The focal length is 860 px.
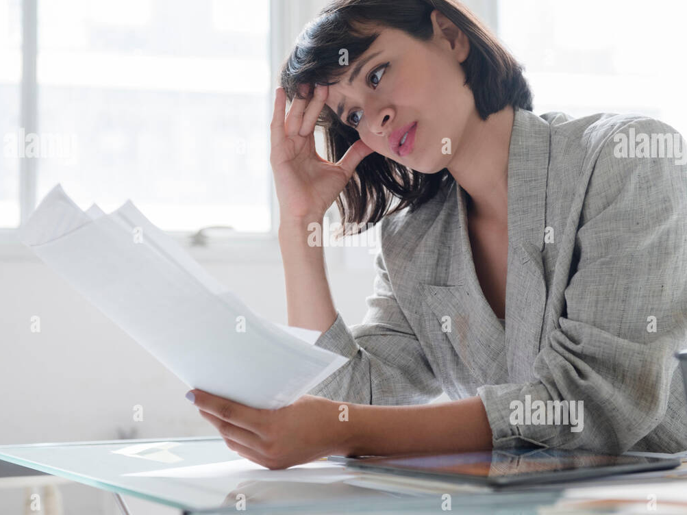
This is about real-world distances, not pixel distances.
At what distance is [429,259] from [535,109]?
6.06ft

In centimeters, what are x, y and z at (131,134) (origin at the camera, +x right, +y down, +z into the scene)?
(-62, -36, 253)

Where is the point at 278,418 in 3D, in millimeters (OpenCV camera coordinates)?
(-54, 133, 711)

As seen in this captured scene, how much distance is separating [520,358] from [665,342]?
23 centimetres

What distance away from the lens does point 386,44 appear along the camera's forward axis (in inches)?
45.9

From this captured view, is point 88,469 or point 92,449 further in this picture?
point 92,449

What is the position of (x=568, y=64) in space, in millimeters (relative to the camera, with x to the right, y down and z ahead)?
(768, -659, 2939)

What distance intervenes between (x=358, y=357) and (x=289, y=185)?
32 centimetres

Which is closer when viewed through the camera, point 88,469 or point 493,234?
point 88,469

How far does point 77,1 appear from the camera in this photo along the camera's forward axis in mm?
2531

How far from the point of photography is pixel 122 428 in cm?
236

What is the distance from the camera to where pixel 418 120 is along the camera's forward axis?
1.19m

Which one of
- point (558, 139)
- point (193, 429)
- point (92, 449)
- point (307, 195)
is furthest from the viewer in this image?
point (193, 429)

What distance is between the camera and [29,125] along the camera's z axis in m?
2.45

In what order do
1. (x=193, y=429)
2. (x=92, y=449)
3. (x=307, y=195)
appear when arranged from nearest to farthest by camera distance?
(x=92, y=449)
(x=307, y=195)
(x=193, y=429)

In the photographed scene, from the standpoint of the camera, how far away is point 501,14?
2.88 m

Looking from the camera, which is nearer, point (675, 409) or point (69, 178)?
point (675, 409)

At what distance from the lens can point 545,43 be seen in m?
2.93

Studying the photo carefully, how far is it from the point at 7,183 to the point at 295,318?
1.56 metres

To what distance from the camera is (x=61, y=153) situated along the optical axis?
2.48 m

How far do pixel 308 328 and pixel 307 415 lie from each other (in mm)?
442

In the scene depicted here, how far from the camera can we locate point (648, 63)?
3019 millimetres

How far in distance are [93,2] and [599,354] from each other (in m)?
2.16
